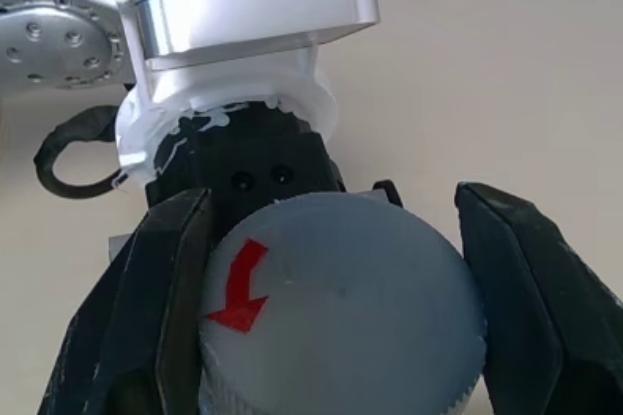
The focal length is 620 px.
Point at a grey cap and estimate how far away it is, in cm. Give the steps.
Pixel: (343, 306)
Edge pixels: (199, 332), (483, 326)
Size in pixels = √((483 - 199)² + (332 - 326)²) = 284 px
Actual size ≈ 4.6 cm
Distance from the camera = focal length · actual size / size in pixels = 620 · 4.6 / 284 = 10.0 cm
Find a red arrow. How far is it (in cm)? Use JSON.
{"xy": [237, 284], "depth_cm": 10.3}
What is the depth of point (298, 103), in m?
0.176
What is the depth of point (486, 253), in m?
0.107
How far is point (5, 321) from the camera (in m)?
0.339
